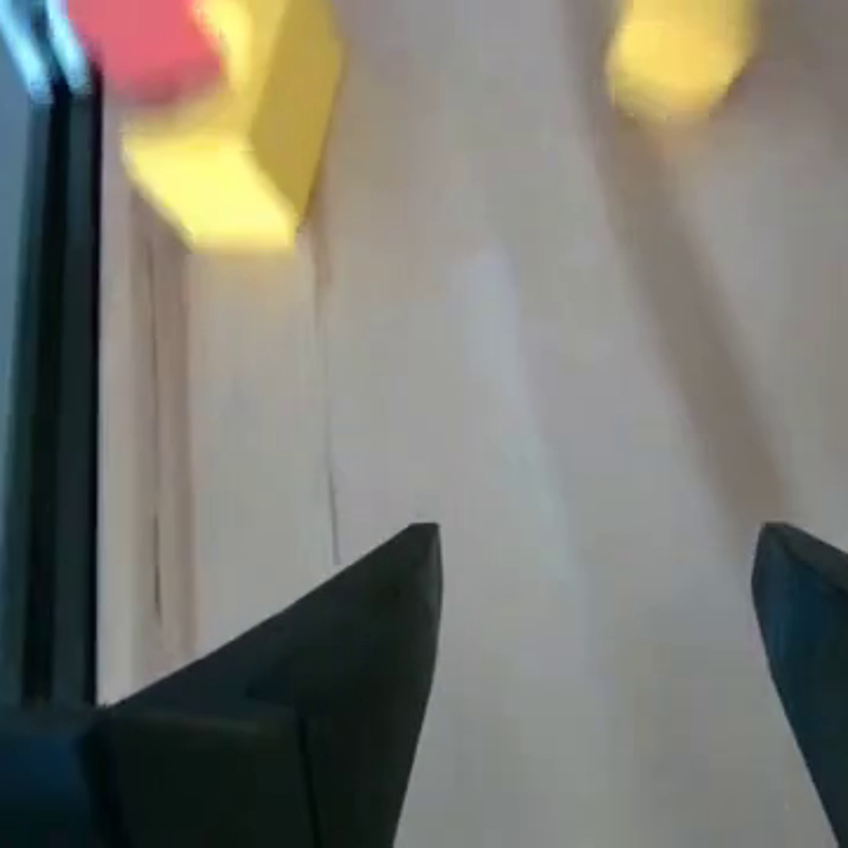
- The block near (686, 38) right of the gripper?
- Yes.
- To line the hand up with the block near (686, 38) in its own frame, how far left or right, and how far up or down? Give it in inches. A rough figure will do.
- Go 1 in to the right and 3 in up.
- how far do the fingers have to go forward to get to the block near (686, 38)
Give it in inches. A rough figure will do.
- About 4 in, forward only.
